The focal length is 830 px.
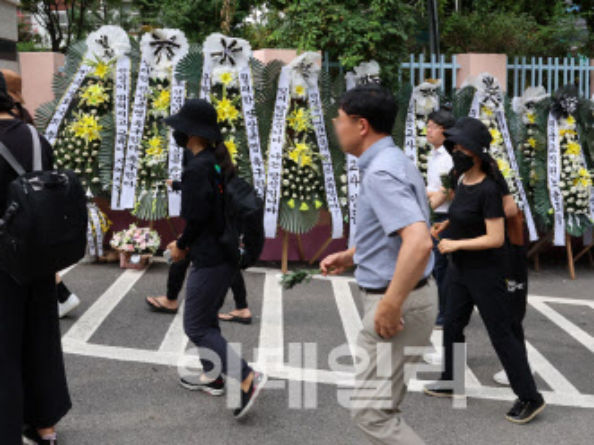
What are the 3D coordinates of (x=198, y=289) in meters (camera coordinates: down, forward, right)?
(0.35, 4.38, -0.52)

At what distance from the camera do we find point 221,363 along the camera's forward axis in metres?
4.44

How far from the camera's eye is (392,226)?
2859 millimetres

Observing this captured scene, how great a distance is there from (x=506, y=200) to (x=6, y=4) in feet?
23.1

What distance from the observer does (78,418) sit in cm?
446

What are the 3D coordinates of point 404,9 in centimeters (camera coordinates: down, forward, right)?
(-271, 1052, 138)

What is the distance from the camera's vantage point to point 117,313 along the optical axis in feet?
22.2

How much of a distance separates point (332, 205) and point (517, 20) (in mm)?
6252

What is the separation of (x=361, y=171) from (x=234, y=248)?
155cm

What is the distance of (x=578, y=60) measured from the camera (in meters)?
10.9

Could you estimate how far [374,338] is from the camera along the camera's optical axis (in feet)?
10.0

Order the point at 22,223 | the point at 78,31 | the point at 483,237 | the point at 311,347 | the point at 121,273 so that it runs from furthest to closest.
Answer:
the point at 78,31 > the point at 121,273 > the point at 311,347 > the point at 483,237 > the point at 22,223

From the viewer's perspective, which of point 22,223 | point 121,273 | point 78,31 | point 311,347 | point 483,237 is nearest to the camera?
point 22,223

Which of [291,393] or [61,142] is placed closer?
[291,393]

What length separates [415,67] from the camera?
32.7 ft

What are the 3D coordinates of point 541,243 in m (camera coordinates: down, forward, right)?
(0.22, 8.85, 2.64)

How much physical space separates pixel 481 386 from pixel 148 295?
3356mm

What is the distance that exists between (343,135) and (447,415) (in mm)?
2215

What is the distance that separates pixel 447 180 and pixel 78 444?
114 inches

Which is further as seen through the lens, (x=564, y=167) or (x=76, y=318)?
(x=564, y=167)

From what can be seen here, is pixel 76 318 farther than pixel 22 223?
Yes

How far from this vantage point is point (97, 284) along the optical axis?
25.6 feet

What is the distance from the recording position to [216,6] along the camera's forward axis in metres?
21.5
